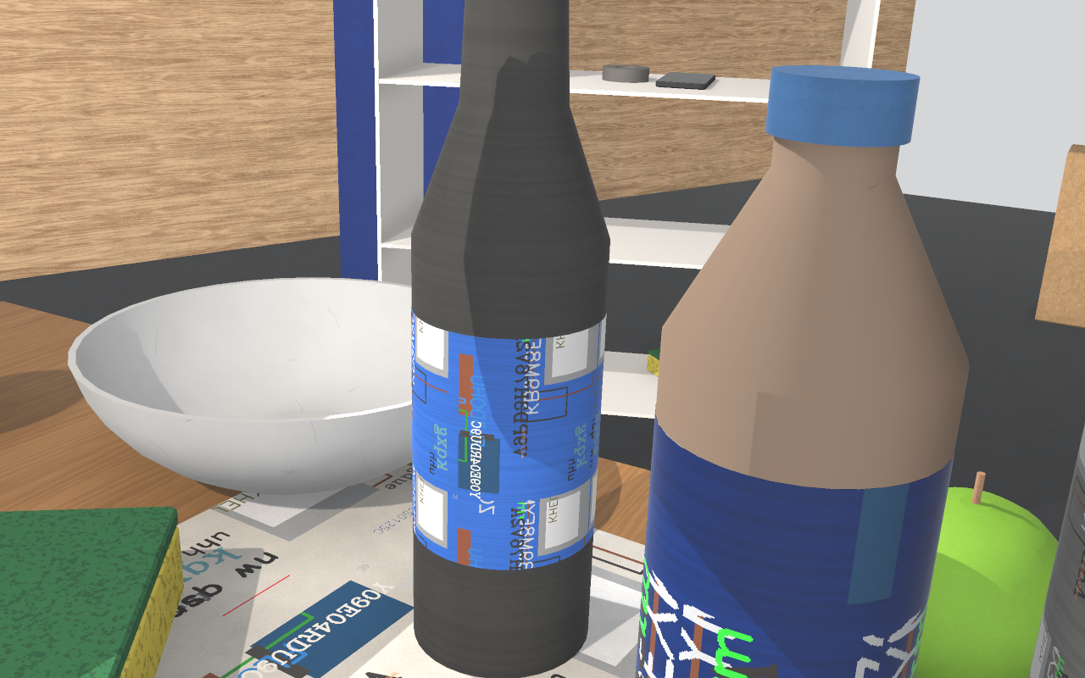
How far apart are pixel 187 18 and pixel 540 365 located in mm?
3018

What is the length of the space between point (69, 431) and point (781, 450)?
395 mm

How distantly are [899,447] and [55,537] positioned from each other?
27.0 cm

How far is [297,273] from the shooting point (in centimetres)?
307.6

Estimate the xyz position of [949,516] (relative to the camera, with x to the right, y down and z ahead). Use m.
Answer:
(0.125, 0.055, 0.330)

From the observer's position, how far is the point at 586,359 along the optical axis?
319 millimetres

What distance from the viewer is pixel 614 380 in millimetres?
1727

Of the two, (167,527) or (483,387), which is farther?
(167,527)

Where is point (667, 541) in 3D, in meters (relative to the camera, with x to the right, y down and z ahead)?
(0.029, 0.046, 0.245)

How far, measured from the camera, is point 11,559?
1.107 feet

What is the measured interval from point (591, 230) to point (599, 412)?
2.42 inches

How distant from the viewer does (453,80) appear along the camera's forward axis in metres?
1.510

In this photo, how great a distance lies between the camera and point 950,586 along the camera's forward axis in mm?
317

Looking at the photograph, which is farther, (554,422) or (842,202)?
(554,422)

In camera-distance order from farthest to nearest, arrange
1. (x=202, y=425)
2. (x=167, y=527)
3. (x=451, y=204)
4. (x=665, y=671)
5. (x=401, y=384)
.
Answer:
(x=401, y=384), (x=202, y=425), (x=167, y=527), (x=451, y=204), (x=665, y=671)

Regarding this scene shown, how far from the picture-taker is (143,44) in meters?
2.959

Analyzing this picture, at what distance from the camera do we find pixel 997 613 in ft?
1.028

